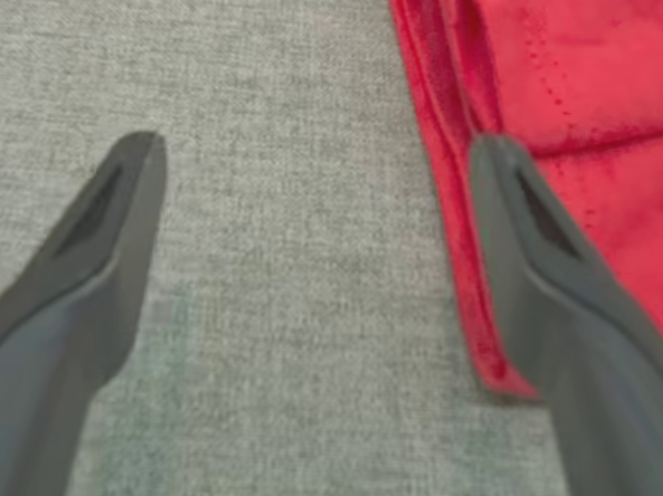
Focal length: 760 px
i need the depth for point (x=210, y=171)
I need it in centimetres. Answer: It's 14.0 cm away.
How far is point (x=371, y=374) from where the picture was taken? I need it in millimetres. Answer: Somewhere near 129 mm.
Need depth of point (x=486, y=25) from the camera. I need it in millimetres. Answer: 129 mm.
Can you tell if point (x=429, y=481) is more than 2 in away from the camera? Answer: Yes
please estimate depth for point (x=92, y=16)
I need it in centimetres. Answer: That's 15.2 cm.
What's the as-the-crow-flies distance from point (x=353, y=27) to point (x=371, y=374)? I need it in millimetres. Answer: Approximately 74 mm.
